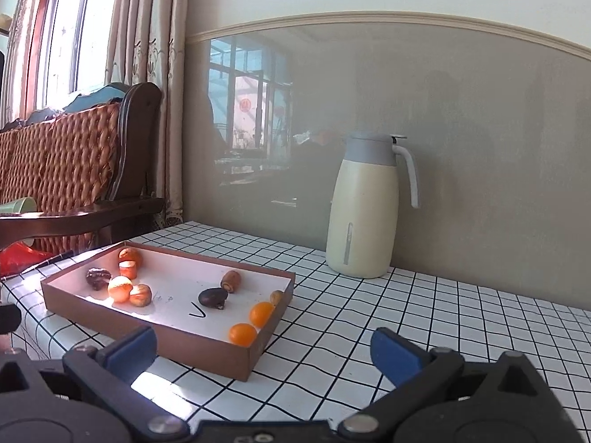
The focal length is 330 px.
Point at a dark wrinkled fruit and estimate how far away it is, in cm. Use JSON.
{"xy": [212, 297], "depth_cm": 47.1}
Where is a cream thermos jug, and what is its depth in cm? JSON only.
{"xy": [365, 199], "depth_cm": 57.3}
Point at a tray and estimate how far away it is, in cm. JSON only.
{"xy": [192, 339], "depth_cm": 33.7}
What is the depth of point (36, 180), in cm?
105.7
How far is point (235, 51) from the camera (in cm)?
77.4
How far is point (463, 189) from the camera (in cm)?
59.2
